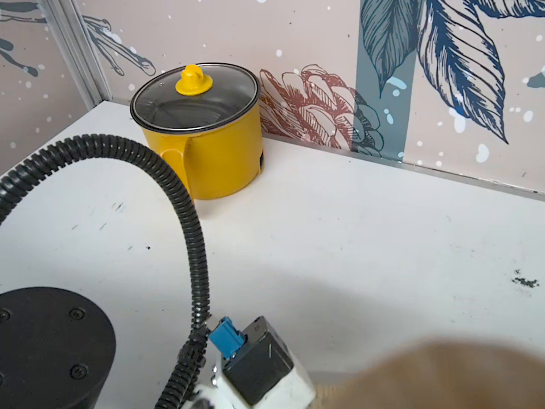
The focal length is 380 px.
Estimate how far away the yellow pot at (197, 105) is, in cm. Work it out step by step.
Physical size ≈ 15.0 cm
Edge pixels: (145, 134), (261, 128)
Size in pixels = √((261 − 145)² + (134 − 128)²) = 116 px
Depth = focal length × physical size / size in pixels = 380 × 15.0 / 116 = 49.1 cm
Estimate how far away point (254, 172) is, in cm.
57.0
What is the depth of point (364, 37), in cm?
54.0
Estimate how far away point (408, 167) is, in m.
0.607
